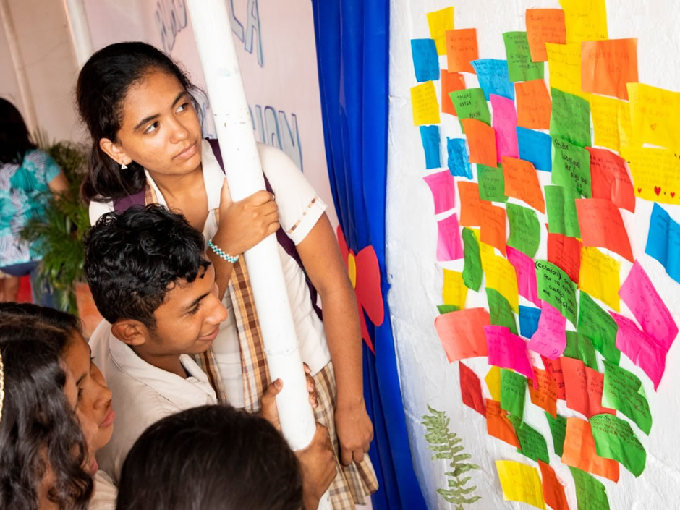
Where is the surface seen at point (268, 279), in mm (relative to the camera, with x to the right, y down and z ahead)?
(-116, 40, 1294)

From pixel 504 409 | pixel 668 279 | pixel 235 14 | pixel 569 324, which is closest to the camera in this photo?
pixel 668 279

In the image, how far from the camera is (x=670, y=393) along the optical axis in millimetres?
1181

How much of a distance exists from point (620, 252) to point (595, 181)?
11cm

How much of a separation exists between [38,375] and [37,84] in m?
5.92

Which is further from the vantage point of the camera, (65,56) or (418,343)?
(65,56)

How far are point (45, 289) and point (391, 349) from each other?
9.41ft

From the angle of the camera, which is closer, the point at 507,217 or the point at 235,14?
the point at 507,217

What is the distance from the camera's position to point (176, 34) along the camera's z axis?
348cm

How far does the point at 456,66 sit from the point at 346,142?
357mm

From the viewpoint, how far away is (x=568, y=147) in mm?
1240

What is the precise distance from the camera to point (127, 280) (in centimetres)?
138

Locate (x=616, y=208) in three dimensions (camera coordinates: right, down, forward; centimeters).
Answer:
(40, -7, 118)

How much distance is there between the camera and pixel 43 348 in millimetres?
1104

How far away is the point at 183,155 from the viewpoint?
145 cm

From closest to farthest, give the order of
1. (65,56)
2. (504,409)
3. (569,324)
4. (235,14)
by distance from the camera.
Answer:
1. (569,324)
2. (504,409)
3. (235,14)
4. (65,56)

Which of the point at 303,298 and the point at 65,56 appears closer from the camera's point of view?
the point at 303,298

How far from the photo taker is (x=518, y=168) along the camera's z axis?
54.0 inches

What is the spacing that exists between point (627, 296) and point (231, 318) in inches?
30.0

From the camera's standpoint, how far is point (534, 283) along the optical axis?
55.5 inches

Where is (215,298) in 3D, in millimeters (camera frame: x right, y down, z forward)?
(-224, 78, 1442)

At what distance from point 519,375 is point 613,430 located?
0.24 meters

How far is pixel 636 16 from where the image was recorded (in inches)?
42.4
